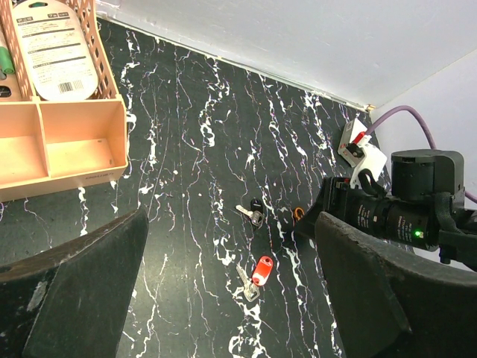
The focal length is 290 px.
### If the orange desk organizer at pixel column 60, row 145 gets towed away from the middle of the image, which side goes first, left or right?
Left

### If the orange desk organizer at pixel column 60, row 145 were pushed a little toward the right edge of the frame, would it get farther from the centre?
No

